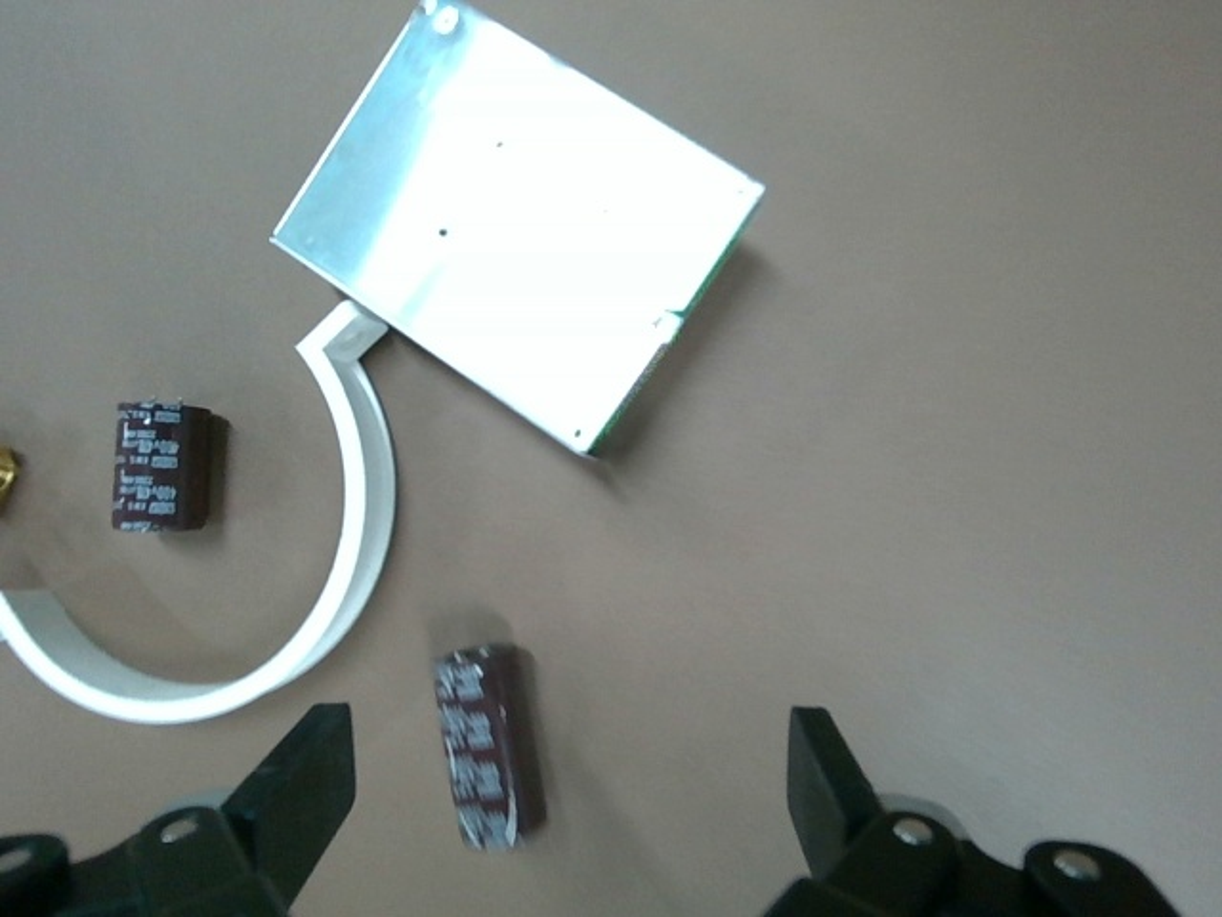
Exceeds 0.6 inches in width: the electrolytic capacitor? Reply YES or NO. YES
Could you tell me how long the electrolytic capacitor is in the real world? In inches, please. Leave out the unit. 2.6
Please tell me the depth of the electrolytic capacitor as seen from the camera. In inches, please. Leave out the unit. 9.6
